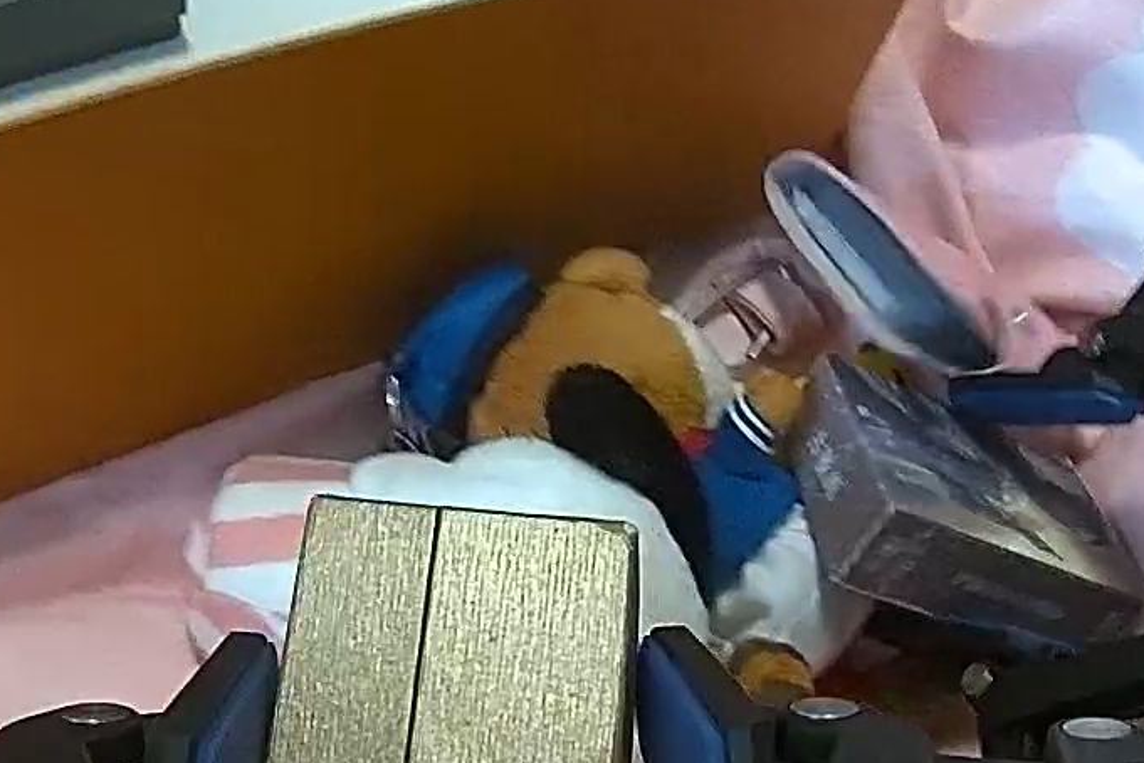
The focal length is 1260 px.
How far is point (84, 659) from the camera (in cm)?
25.7
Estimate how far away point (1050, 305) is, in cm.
33.6
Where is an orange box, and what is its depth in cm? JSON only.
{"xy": [451, 74], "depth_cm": 24.5}
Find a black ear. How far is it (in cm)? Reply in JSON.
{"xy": [600, 415], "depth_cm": 25.3}
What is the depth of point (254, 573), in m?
0.261
